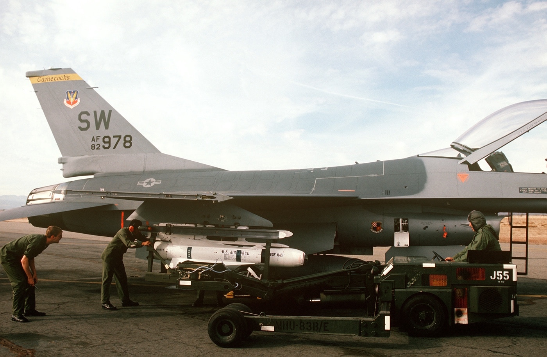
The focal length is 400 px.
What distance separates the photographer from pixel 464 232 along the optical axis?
26.3 feet

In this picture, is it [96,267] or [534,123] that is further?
[96,267]

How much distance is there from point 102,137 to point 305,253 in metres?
6.43

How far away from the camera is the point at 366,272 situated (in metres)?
6.60

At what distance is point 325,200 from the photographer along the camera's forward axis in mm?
8367

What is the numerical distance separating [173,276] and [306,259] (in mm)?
2351

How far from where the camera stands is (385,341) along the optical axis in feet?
16.9

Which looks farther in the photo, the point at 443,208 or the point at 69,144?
the point at 69,144

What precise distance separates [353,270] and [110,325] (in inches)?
151

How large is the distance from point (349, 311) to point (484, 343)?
2453 mm

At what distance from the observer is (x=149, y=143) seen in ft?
34.9

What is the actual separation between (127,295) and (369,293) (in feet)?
14.3

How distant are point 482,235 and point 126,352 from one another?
4.89 meters

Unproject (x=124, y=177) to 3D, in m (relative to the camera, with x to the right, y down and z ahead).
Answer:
(-3.89, -0.02, 10.36)

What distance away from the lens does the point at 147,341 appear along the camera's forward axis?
5.07 meters

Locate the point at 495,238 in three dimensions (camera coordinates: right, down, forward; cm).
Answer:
(328, 89, 588)

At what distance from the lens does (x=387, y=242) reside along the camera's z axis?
8445mm

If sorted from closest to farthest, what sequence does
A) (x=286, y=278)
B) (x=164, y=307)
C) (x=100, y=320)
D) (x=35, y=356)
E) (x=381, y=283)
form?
(x=35, y=356) → (x=381, y=283) → (x=100, y=320) → (x=164, y=307) → (x=286, y=278)

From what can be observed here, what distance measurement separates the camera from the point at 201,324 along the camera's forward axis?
5988 millimetres

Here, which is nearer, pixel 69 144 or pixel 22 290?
pixel 22 290

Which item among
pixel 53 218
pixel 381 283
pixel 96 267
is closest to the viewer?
pixel 381 283

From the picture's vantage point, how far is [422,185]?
8.15 m

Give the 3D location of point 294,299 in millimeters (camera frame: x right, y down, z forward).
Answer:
(364, 2111, 6938)
